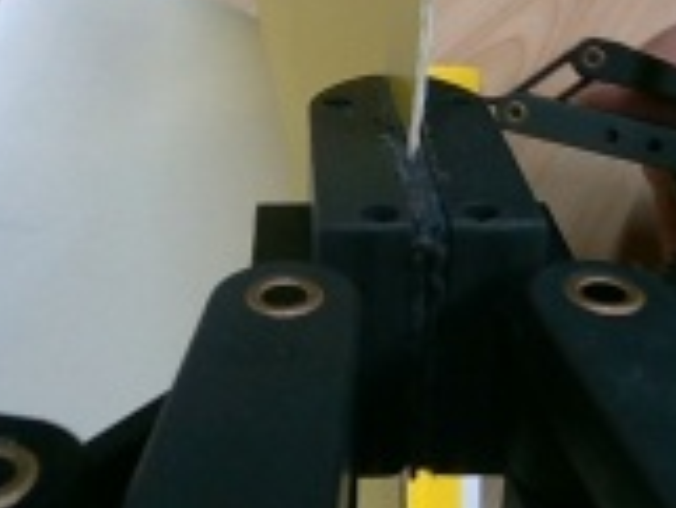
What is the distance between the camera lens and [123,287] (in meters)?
0.250

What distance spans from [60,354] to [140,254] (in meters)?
0.036

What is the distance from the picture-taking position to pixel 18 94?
264 millimetres

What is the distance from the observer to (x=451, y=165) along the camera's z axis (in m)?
0.100

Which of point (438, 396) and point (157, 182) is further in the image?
point (157, 182)

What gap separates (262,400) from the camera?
0.066 meters

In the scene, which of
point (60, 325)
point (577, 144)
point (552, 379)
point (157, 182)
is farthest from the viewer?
point (157, 182)

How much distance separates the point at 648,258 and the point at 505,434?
0.834ft

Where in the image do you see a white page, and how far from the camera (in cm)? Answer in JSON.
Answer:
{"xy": [6, 258], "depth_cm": 24.2}

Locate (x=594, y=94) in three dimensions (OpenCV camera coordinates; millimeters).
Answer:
(66, -41, 232)

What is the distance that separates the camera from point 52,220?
251 millimetres

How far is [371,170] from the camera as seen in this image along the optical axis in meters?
0.100

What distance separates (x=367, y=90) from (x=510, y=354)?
0.065m

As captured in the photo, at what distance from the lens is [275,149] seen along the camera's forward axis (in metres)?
0.289

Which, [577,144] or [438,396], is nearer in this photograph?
[438,396]

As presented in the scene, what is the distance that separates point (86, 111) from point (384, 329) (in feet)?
0.670

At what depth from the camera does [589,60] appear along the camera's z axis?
22.1 centimetres

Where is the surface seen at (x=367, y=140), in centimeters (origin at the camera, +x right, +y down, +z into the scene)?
(0.4, -1.4, 11.1)
